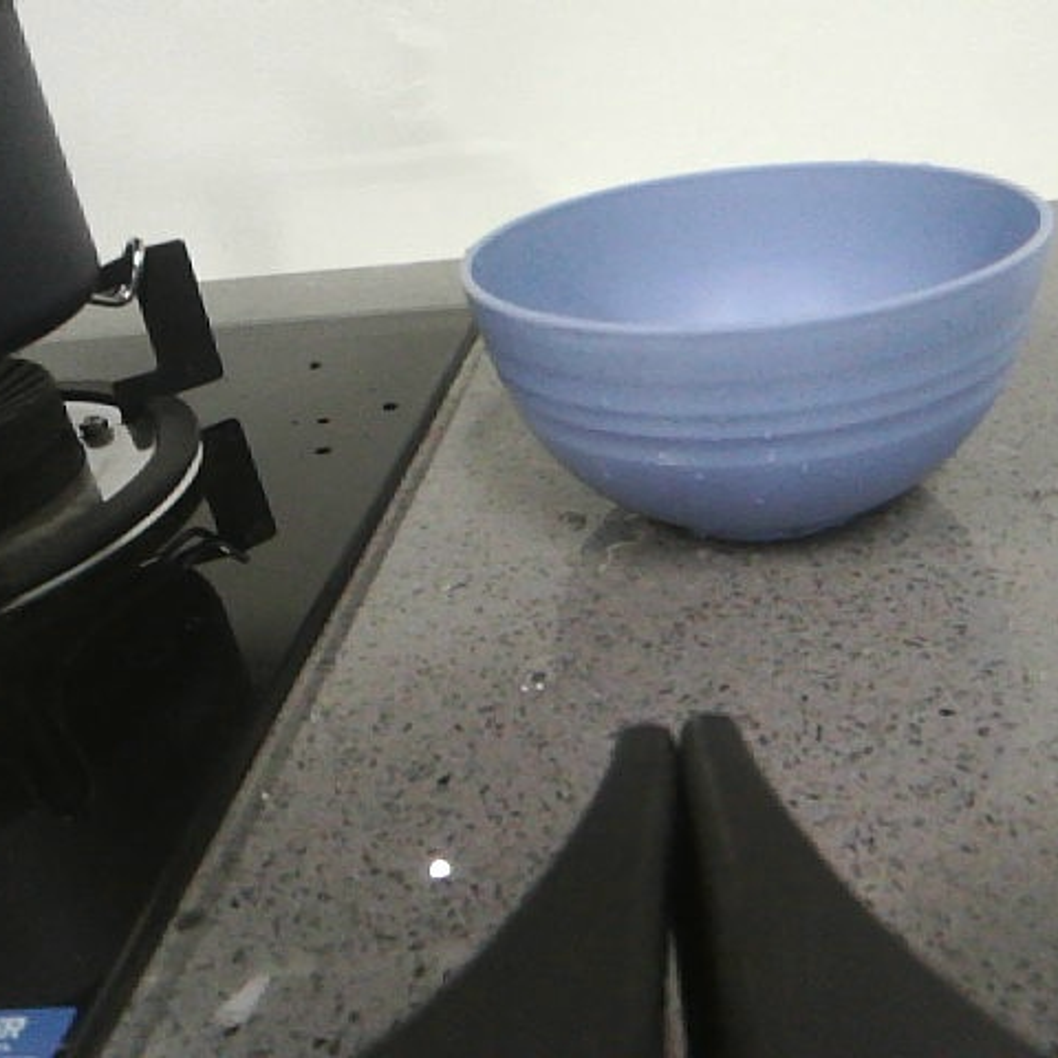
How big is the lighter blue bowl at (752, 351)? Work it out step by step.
True size ~ 12.2 cm
Edge pixels: (502, 375), (1022, 331)
Size in the image = sqrt((1022 - 502)**2 + (375 - 331)**2) = 522 px
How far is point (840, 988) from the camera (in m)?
0.067
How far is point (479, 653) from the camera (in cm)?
25.6
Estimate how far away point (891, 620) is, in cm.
25.1
